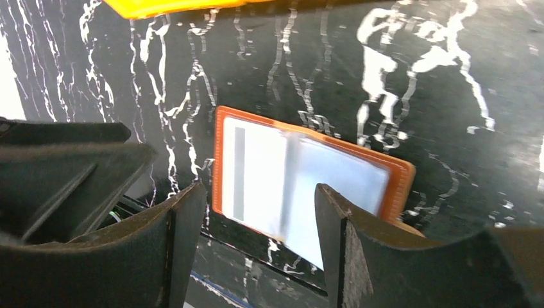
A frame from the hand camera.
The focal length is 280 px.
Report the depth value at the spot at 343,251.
3.7 in.

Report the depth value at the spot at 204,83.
9.5 in.

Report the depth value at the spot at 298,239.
8.6 in.

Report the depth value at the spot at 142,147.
6.9 in.

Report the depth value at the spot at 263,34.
7.8 in.

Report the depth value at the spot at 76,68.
13.7 in.

